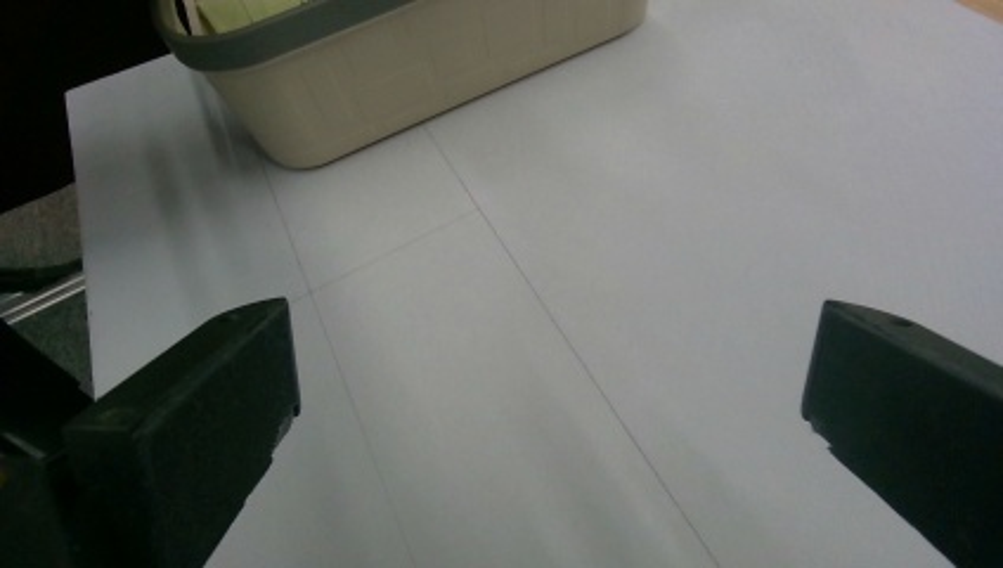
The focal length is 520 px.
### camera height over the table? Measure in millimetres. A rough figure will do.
203

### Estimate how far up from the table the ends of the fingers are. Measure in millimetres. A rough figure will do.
103

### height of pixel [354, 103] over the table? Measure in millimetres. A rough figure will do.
35

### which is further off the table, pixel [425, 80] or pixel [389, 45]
pixel [389, 45]

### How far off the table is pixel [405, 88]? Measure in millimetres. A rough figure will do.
31

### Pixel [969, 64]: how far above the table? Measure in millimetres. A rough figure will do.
0

